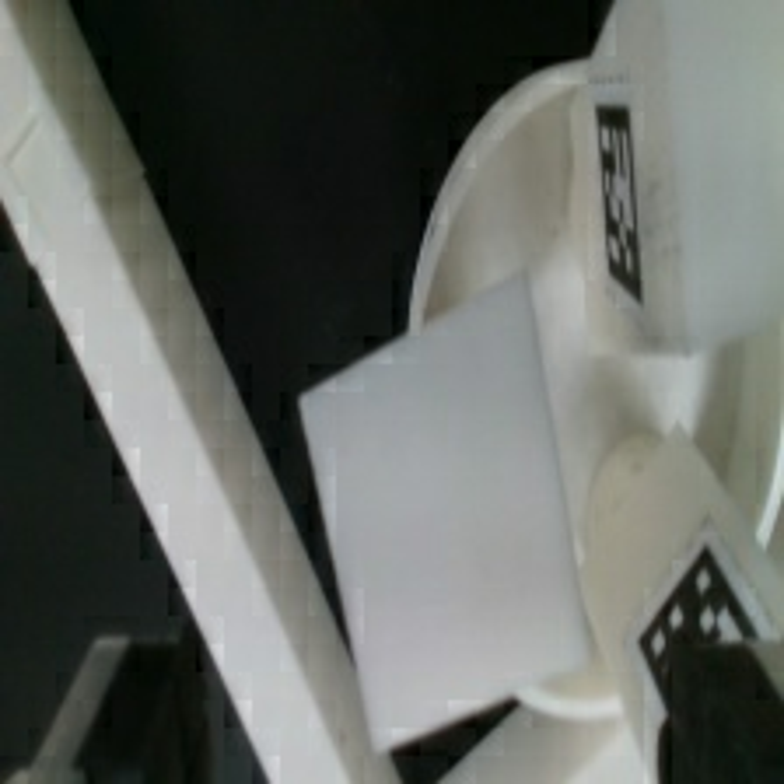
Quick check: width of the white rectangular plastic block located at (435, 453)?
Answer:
4 centimeters.
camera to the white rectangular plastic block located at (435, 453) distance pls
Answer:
8 centimeters.
